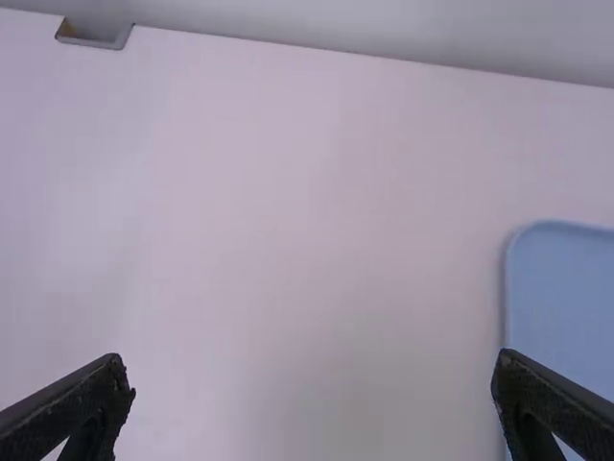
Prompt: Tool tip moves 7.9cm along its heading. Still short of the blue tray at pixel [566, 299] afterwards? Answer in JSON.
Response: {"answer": true}

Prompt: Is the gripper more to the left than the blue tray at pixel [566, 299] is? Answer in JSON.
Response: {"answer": true}

